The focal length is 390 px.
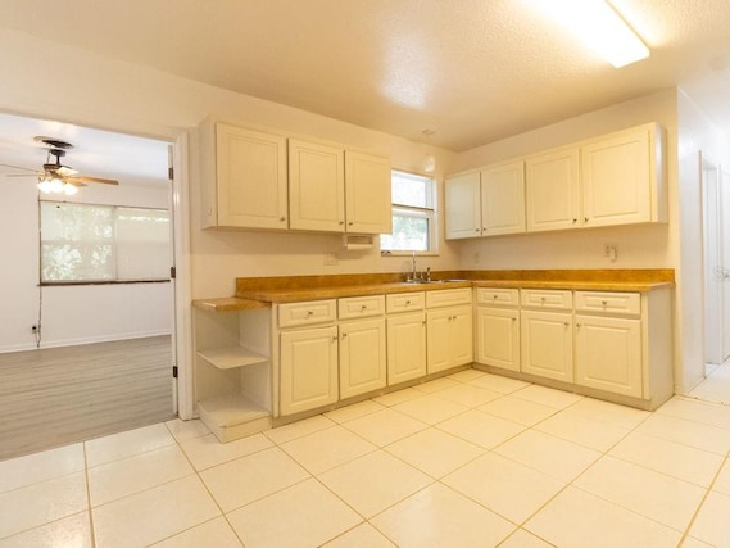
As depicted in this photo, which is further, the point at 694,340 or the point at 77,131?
the point at 77,131

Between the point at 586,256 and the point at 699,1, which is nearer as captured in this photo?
the point at 699,1

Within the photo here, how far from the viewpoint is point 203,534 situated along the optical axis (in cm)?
160

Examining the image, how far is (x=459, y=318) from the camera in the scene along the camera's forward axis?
3.68 metres

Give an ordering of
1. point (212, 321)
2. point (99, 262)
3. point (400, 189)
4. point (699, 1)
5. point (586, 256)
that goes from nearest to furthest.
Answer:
point (699, 1) → point (212, 321) → point (586, 256) → point (400, 189) → point (99, 262)

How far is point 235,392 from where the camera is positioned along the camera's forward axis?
3.07 meters

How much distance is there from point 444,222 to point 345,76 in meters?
2.17

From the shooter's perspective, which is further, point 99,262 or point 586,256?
point 99,262

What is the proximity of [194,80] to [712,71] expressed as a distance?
148 inches

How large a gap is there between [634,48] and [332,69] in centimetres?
191

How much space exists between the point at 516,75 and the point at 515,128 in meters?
1.19

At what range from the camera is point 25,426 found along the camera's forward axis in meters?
2.79

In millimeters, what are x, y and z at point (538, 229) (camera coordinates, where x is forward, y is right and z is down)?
(3581, 1642, -424)

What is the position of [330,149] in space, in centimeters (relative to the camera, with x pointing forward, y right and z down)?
(318, -28, -102)

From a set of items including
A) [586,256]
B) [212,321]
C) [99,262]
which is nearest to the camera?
[212,321]

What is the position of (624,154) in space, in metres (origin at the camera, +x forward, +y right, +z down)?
(2.95, 2.04, -0.94)

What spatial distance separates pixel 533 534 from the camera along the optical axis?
1.50m

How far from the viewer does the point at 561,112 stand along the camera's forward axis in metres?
3.44

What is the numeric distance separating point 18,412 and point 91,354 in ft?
7.28

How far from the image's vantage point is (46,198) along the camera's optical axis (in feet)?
18.7

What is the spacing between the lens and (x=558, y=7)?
2.00 m

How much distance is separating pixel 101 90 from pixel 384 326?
2511mm

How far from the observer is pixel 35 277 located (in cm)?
561
